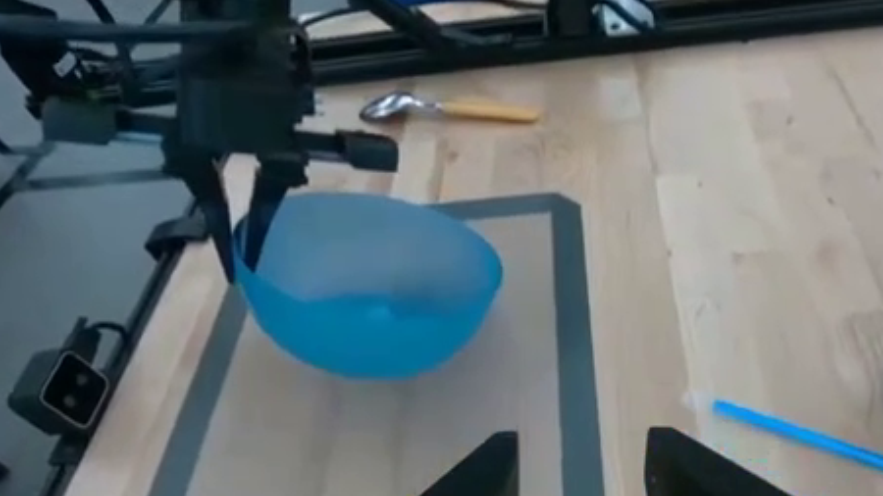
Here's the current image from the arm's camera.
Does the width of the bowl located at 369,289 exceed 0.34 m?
no
